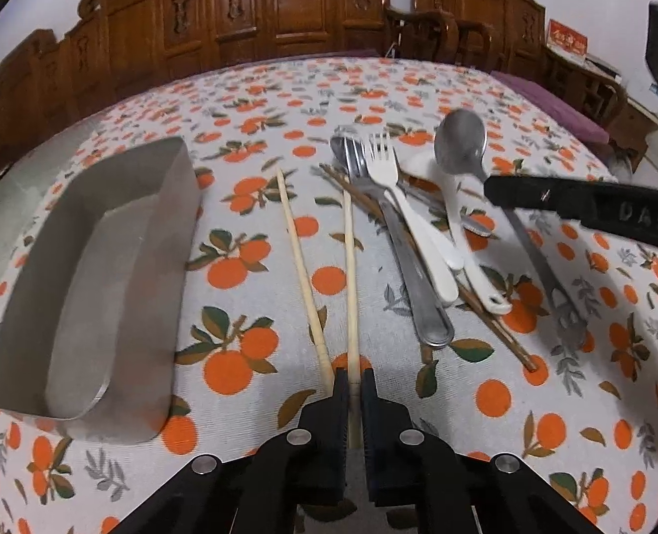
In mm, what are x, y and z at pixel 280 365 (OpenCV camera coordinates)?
(-25, 49, 147)

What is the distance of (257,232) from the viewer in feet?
0.677

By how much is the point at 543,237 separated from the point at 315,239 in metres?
0.182

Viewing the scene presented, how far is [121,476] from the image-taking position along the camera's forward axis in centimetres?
10.5

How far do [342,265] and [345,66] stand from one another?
482mm

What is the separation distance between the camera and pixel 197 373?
144 mm

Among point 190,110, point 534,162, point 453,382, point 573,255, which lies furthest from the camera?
point 190,110

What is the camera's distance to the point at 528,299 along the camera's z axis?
0.168 m

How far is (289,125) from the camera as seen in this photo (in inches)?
12.33

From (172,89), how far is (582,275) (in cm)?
70.2

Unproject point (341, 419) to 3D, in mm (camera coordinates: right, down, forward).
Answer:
(3, 45, 83)

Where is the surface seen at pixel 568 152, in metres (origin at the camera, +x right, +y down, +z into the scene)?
(0.335, -0.179, 0.320)

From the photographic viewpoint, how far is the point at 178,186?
0.181 metres

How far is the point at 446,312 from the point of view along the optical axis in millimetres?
158

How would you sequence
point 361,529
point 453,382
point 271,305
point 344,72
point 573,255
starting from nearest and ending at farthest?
point 361,529
point 453,382
point 271,305
point 573,255
point 344,72

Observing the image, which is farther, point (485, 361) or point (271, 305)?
point (271, 305)

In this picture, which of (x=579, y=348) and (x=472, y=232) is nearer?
(x=579, y=348)

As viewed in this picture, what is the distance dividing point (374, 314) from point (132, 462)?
159 mm

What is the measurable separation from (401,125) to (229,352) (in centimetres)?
29.2

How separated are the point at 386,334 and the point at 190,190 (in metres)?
0.169

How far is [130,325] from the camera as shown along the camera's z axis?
11.0 centimetres

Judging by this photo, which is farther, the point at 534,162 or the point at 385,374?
the point at 534,162

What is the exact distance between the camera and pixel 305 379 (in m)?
0.143
